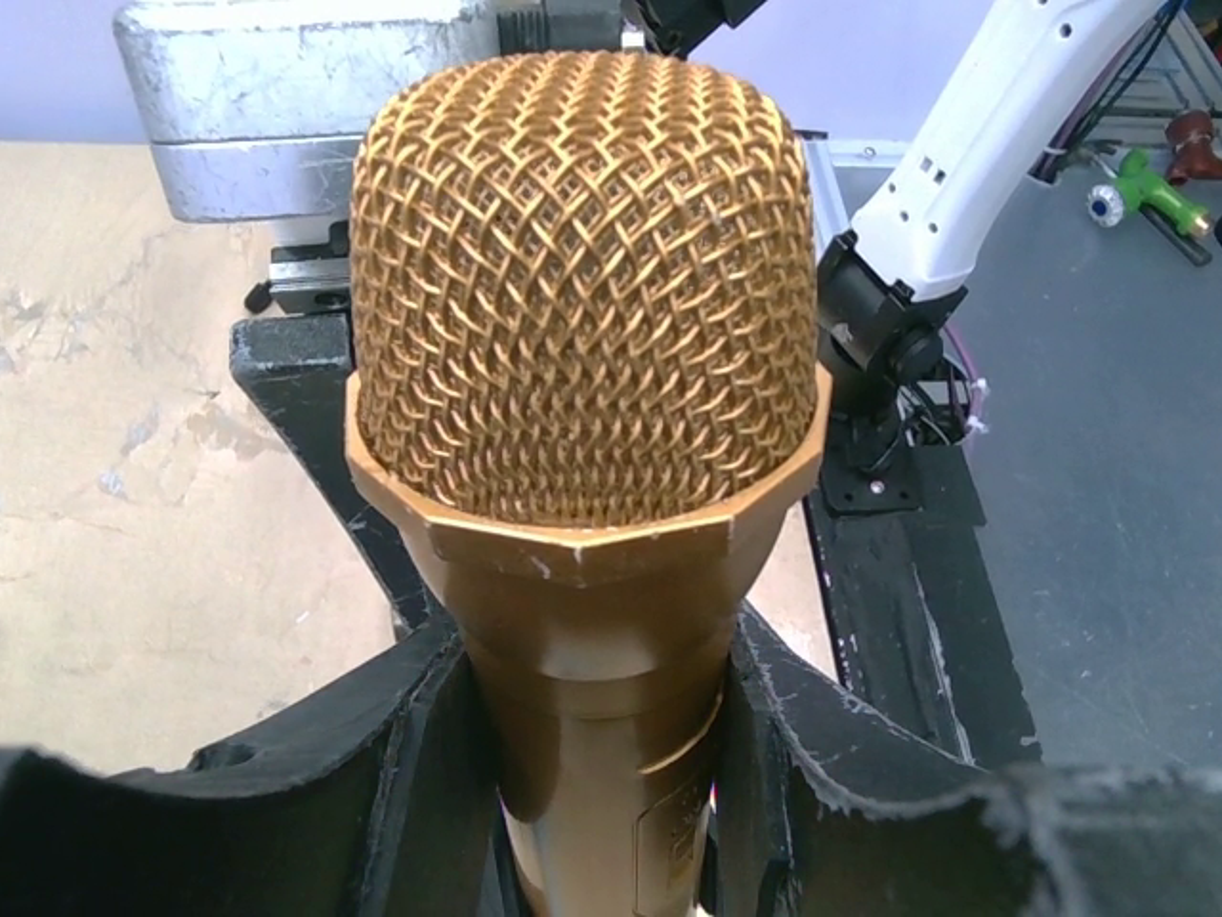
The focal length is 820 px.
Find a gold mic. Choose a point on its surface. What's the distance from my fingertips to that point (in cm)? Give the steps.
Where the fingertips would meet: at (610, 600), depth ≈ 14.8 cm
Gold mic: at (589, 419), depth ≈ 7.1 cm
Ahead = object depth − fingertip depth = 7.1 − 14.8 = -7.7 cm
Right of the fingertips ≈ 0.2 cm
Down from the fingertips ≈ -2.8 cm
Total distance = √(ahead² + right² + down²) = √((-7.7)² + 0.2² + (-2.8)²) = 8.2 cm
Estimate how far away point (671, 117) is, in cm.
6.9
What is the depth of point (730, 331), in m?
0.07
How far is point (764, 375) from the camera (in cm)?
7.6
